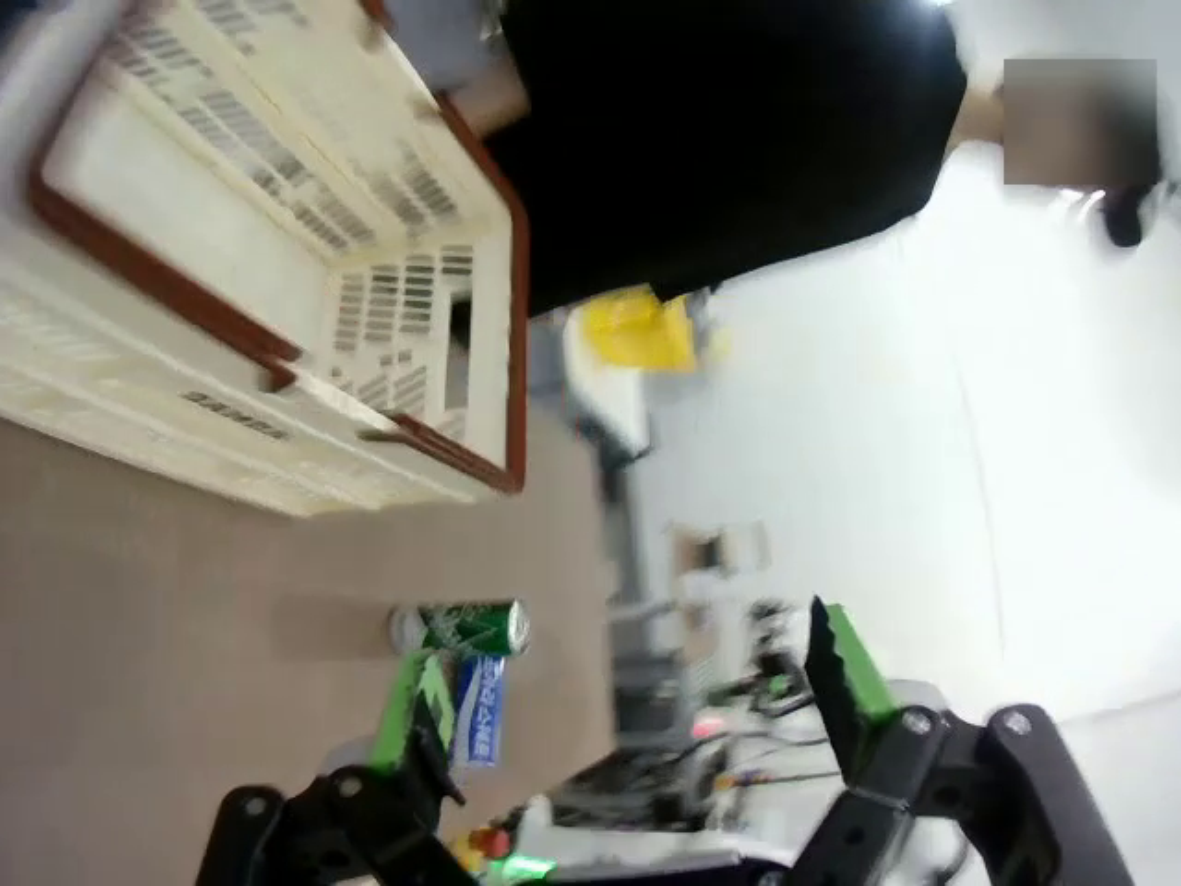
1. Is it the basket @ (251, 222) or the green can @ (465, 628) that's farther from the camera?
The green can is further away.
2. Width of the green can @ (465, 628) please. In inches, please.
Looks like 1.8 inches.
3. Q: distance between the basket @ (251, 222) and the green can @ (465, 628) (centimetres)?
Approximately 40.3 centimetres.
